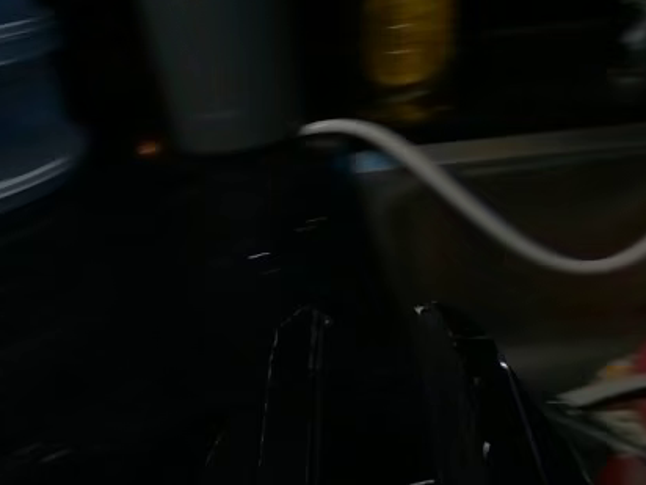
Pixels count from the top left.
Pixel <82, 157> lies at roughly 19 inches from the camera.
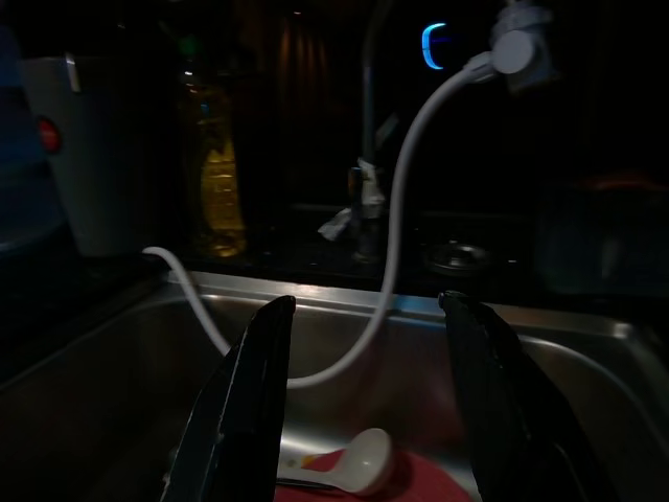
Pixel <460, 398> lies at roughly 4 inches from the camera.
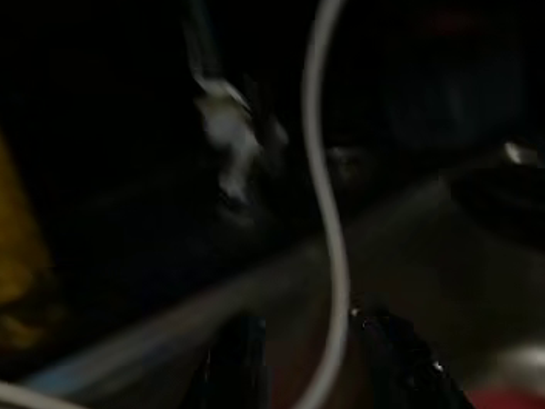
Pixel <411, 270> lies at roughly 20 inches from the camera.
